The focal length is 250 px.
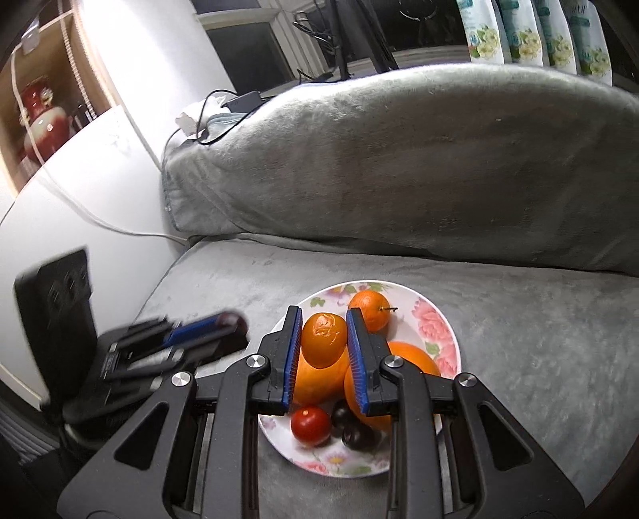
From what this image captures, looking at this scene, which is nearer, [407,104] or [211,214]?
[407,104]

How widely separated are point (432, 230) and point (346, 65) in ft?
0.857

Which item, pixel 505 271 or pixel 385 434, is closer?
pixel 385 434

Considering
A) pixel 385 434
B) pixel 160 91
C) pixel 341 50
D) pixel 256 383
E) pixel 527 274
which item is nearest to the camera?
pixel 256 383

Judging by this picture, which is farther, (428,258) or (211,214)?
(211,214)

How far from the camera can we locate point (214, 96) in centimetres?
34.0

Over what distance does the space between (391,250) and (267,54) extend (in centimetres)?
97.3

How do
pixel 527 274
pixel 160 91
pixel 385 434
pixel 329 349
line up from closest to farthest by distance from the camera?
1. pixel 329 349
2. pixel 385 434
3. pixel 527 274
4. pixel 160 91

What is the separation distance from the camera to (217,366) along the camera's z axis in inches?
10.23

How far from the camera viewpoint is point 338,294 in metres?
0.245

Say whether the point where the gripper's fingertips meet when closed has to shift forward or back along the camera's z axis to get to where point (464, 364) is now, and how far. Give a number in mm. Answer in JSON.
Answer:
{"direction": "forward", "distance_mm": 37}

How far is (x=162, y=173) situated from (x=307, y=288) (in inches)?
16.07

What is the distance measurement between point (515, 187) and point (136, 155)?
635 mm

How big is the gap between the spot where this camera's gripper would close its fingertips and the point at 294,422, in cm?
9.3

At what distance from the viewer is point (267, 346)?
91 mm

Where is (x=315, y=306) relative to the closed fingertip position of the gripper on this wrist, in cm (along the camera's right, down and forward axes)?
(-0.6, 1.9, 11.7)

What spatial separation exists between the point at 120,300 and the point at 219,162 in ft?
1.241

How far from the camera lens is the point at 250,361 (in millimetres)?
78

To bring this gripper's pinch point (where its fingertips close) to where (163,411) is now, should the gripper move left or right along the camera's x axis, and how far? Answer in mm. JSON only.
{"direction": "left", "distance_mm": 49}

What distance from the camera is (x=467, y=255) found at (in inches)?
9.22

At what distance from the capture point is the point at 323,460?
133mm

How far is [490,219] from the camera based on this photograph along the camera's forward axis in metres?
0.193

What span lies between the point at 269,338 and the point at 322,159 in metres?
0.186

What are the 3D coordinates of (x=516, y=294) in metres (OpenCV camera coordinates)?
(0.193, 0.043, 0.184)

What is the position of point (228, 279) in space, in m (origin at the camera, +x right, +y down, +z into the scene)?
(-0.149, 0.045, 0.377)

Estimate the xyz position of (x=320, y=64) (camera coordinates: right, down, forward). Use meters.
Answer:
(0.000, -0.778, 0.807)

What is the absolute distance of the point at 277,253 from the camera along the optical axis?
0.377 m
